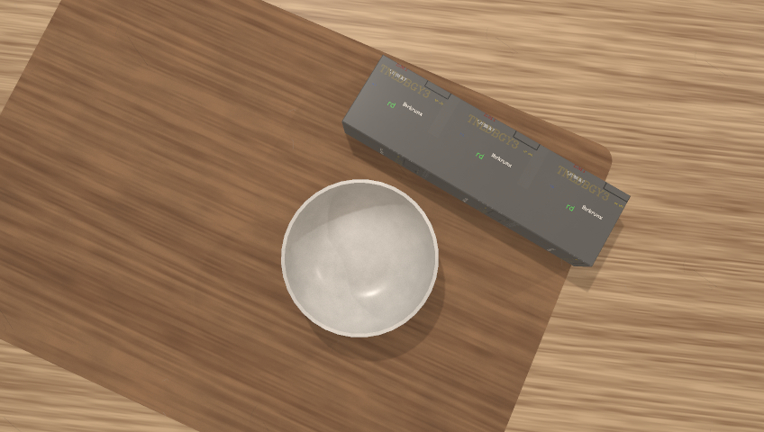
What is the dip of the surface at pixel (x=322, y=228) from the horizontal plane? 42 degrees
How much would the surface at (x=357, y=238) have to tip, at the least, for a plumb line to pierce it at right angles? 0 degrees
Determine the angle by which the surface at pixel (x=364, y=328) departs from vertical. 21 degrees
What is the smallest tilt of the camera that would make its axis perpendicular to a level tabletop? 5 degrees
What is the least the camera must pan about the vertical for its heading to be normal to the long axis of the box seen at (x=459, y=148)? 31 degrees
